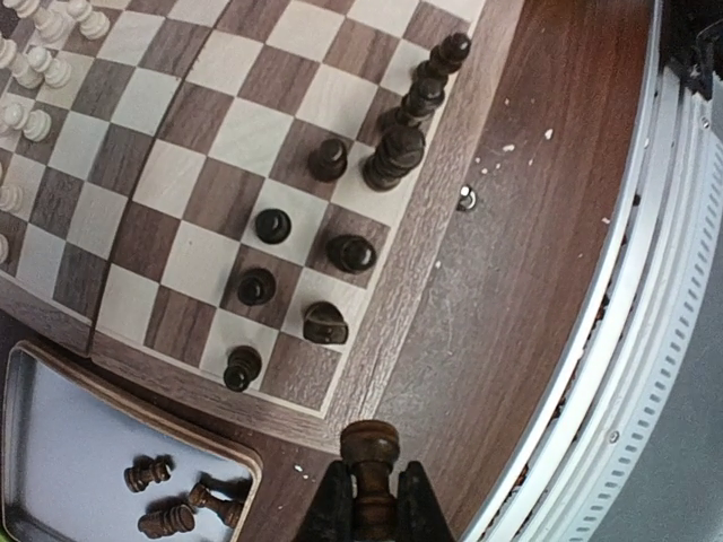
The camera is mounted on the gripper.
spatial distance the board seen at [390, 305] to the tray seen at [68, 452]: 222 millimeters.
the bench seen at [531, 282] camera distance: 210 millimeters.
lens-to-tray seen at [68, 452] distance: 171 millimeters.
the point at [242, 97]/the point at [574, 490] farther from lens: The point at [574, 490].
true distance the point at [273, 304] to the bench seen at [531, 282]: 145 millimeters.
the point at [141, 97] z-depth: 144 millimeters.
estimated 3D distance, the point at [574, 490] to the point at [577, 44]: 324 millimeters.
